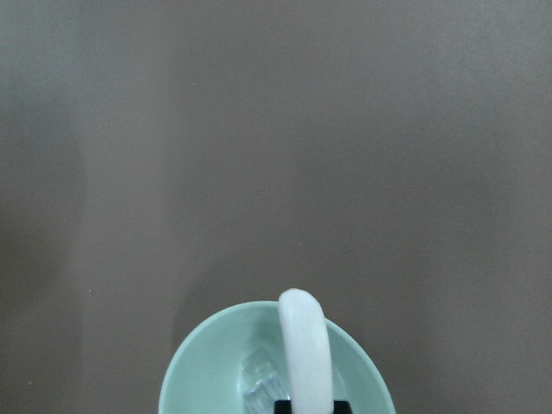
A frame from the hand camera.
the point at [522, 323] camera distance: 9.2 inches
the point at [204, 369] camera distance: 9.2 inches
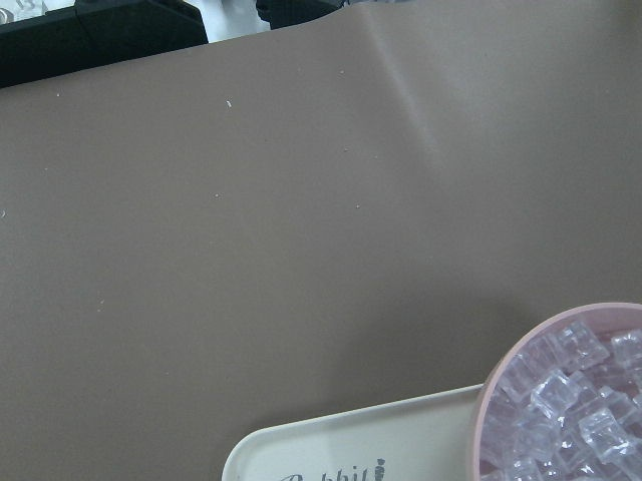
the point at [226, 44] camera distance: 18.3 inches
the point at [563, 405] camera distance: 12.0 inches
